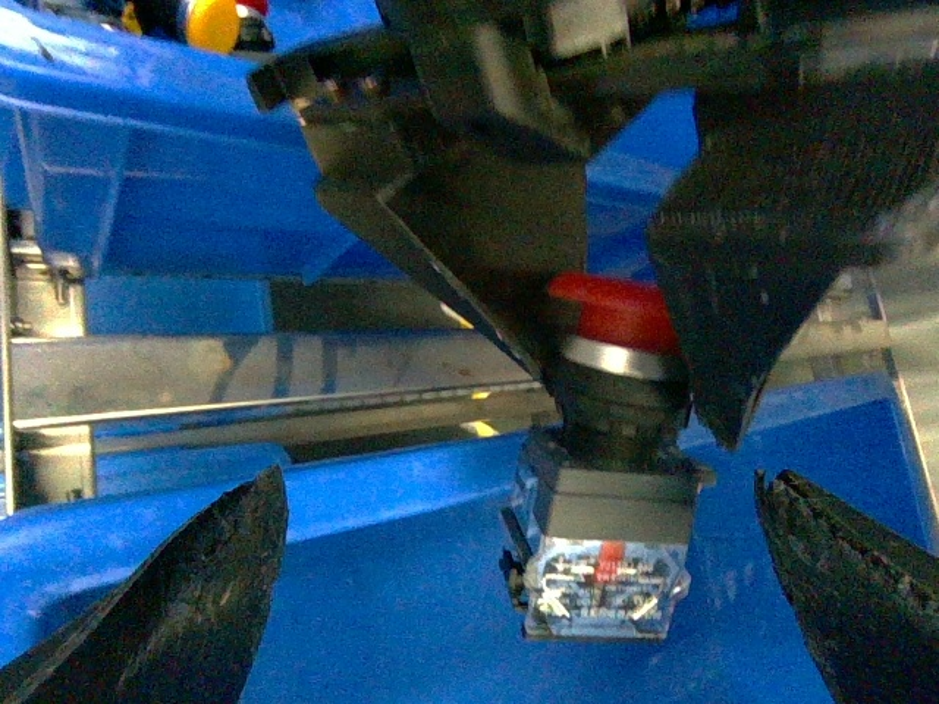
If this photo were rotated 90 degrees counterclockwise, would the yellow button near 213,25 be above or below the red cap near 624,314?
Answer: Below.
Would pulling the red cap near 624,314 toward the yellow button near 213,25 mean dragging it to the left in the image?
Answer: Yes.
